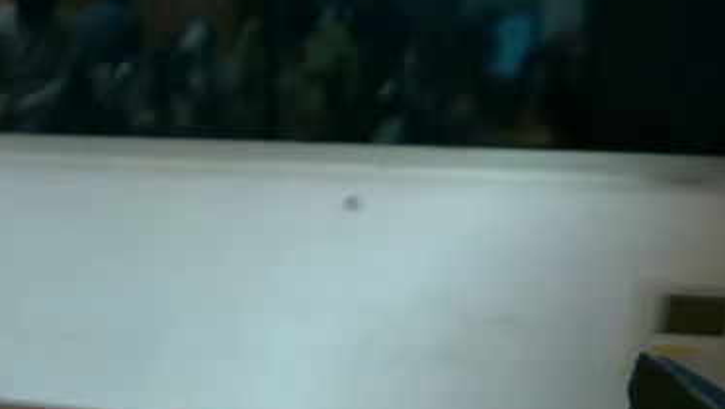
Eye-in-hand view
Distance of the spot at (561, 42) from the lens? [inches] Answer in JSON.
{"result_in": 28.5}
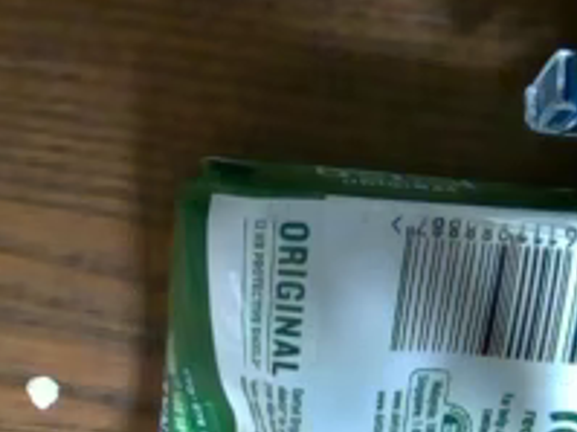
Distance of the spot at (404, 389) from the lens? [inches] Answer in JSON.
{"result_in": 4.5}
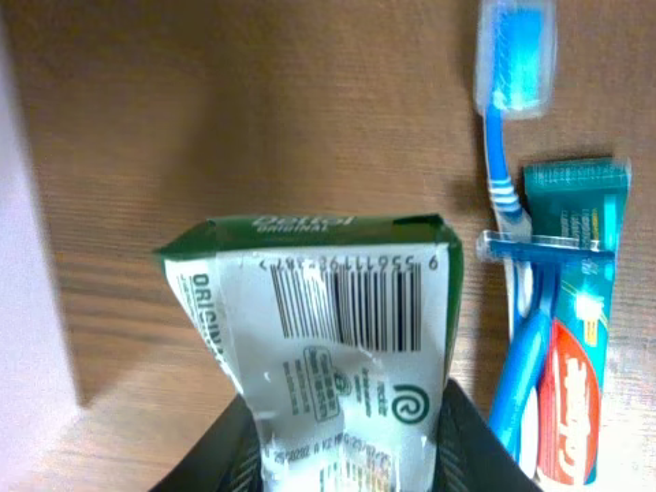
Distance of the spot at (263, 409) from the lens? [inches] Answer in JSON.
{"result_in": 3.0}
